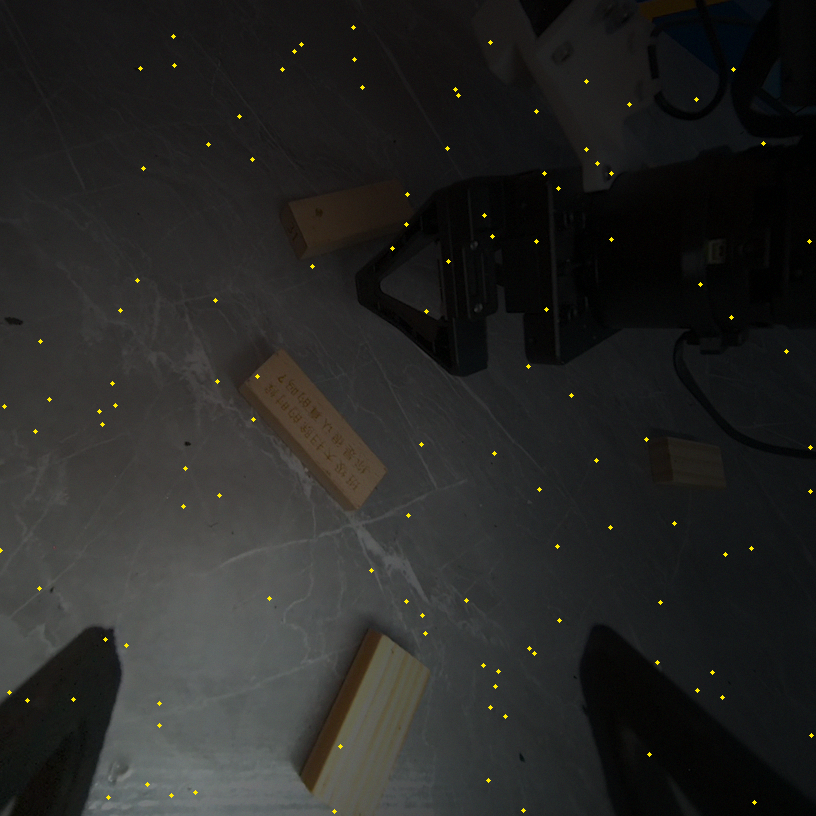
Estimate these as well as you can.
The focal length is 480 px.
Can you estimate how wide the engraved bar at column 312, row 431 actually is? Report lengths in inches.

The engraved bar at column 312, row 431: about 1.1in.

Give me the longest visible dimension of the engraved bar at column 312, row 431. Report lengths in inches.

About 3.0in.

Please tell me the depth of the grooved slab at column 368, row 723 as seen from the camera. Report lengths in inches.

Depth: 7.9in.

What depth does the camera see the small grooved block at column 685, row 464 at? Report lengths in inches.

About 13.1in from the camera.

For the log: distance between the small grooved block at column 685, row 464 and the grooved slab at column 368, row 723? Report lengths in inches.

Roughly 10.7in.

